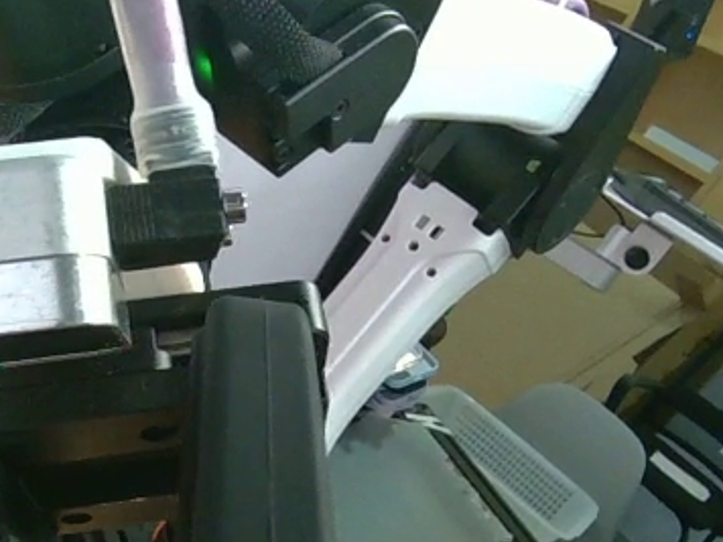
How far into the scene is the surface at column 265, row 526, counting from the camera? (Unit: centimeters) 7.0 cm
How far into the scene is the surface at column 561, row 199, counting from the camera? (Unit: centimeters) 43.7 cm
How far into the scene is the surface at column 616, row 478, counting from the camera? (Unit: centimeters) 116.1 cm
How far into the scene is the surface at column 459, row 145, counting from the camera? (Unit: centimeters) 45.4 cm
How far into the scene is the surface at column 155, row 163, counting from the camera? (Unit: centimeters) 11.6 cm
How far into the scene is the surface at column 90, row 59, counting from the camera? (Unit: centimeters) 17.5 cm
